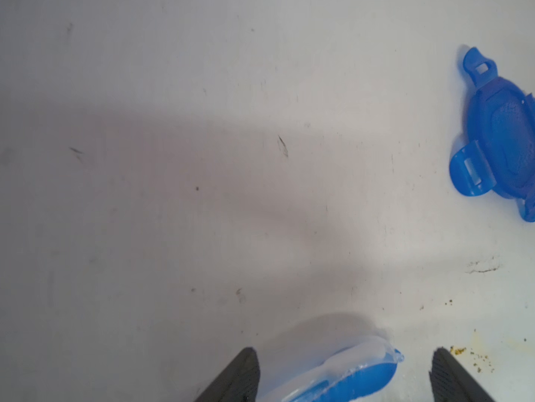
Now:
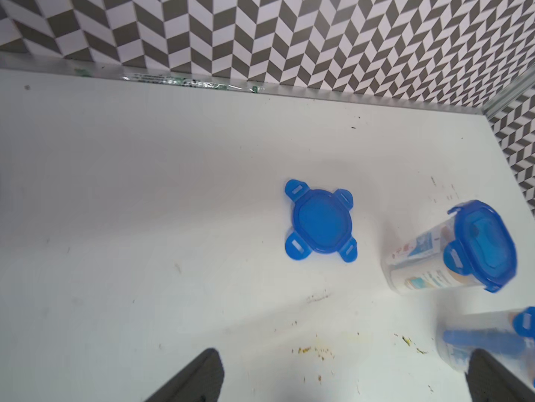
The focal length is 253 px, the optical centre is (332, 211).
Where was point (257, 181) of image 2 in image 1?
[418, 32]
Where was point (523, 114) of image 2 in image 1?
out of view
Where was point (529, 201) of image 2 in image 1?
out of view
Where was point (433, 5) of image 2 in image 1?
out of view
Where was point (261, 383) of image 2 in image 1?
[391, 395]
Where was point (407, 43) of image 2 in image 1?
out of view
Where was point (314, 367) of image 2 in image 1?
hidden
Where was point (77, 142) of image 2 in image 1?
out of view
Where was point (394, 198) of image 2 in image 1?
out of view
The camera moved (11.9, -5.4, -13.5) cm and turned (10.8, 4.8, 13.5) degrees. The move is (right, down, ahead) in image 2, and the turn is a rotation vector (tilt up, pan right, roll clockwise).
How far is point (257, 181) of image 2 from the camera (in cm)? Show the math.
Match in image 1: (418, 32)
Lens distortion: small, but non-square pixels can throw off triangulation
Estimated depth ≈ 33.4 cm
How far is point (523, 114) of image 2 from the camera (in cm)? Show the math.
Match in image 1: out of view, so can't triangulate
Estimated depth ≈ 66.3 cm
